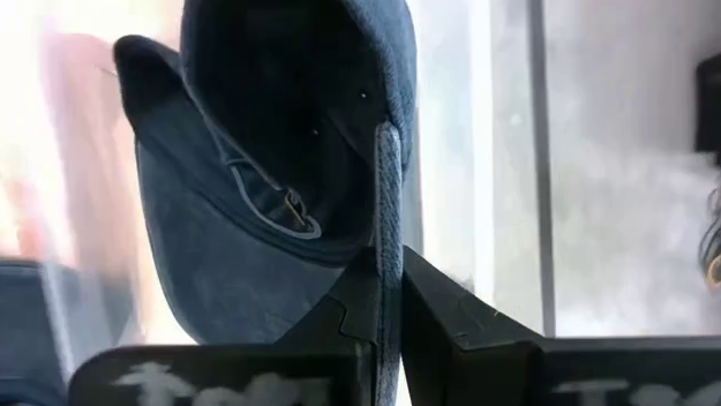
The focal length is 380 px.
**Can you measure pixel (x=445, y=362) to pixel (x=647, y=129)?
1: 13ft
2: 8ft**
2: 8ft

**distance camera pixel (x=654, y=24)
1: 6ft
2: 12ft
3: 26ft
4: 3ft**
1: 6ft

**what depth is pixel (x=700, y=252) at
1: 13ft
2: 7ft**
2: 7ft

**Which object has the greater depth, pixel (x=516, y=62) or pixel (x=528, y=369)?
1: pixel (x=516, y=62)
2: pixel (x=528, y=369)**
1: pixel (x=516, y=62)

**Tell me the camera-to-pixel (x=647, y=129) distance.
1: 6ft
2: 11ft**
1: 6ft

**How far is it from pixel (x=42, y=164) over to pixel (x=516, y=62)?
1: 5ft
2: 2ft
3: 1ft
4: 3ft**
1: 5ft

